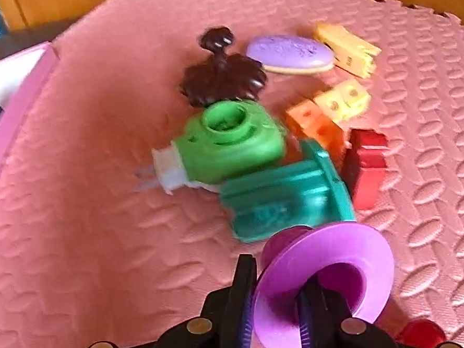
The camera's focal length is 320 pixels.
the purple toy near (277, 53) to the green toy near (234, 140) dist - 114 millimeters
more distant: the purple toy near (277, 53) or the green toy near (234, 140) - the purple toy
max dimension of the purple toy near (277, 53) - 74 millimeters
